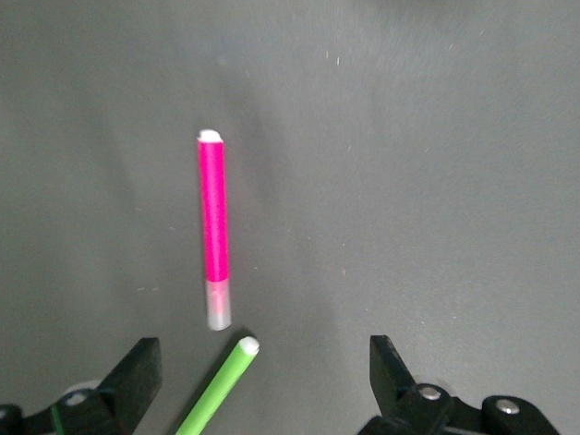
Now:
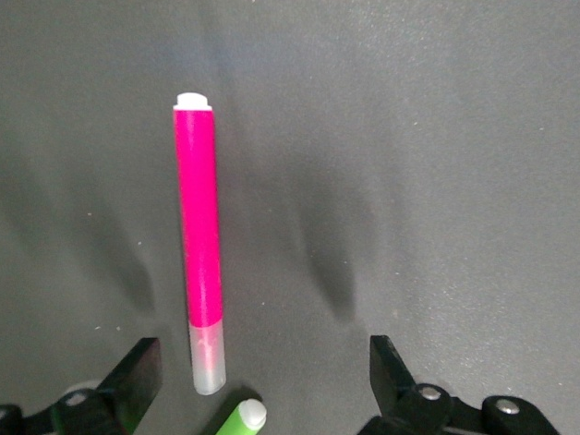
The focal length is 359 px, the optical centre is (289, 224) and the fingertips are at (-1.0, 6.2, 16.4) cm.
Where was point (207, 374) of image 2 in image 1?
[217, 316]
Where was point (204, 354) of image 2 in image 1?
[216, 301]
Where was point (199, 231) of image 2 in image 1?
[214, 218]
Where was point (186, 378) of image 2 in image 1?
[201, 318]
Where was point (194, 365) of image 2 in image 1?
[208, 309]
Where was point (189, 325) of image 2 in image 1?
[205, 281]
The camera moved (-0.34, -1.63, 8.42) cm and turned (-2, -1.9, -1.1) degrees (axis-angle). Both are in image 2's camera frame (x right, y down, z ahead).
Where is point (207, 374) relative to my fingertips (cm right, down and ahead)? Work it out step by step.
Same point in image 1: (217, 316)
Lens distortion: small
Corrected for the turn = (217, 316) rotated by (2, 1.9, 1.1) degrees = (228, 301)
Shift in y = 301 - 374 = -73 px
Pixels from centre = 301 - 224 = 77 px
Depth = (focal length * move down - pixels from centre * move ahead) / shift = (359 * (-1.63) - 77 * 8.42) / (-73) = (-585.17 - 648.34) / (-73) = -1233.51 / (-73) = 16.9 cm
Right of the camera = (x - centre x) * depth / focal length = (207 - 289) * 16.9 / 359 = -3.9 cm
Down from the camera = (y - centre y) * depth / focal length = (374 - 224) * 16.9 / 359 = 7.1 cm
From the fingertips = (right, down, depth) - fingertips = (-3.9, 7.1, 16.9) - (-1.0, 6.2, 16.4) = (-2.9, 0.9, 0.5) cm
Between the fingers? maybe
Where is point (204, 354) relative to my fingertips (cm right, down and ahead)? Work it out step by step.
Same point in image 1: (216, 301)
Lens distortion: small
Corrected for the turn = (216, 301) rotated by (2, 1.9, 1.1) degrees = (227, 286)
Shift in y = 286 - 354 = -68 px
Pixels from centre = 286 - 224 = 62 px
Depth = (focal length * move down - pixels from centre * move ahead) / shift = (359 * (-1.63) - 62 * 8.42) / (-68) = (-585.17 - 522.04) / (-68) = -1107.21 / (-68) = 16.3 cm
Right of the camera = (x - centre x) * depth / focal length = (204 - 289) * 16.3 / 359 = -3.9 cm
Down from the camera = (y - centre y) * depth / focal length = (354 - 224) * 16.3 / 359 = 5.9 cm
From the fingertips = (right, down, depth) - fingertips = (-3.9, 5.9, 16.3) - (-1.0, 6.2, 16.4) = (-2.9, -0.3, -0.1) cm
Between the fingers? maybe
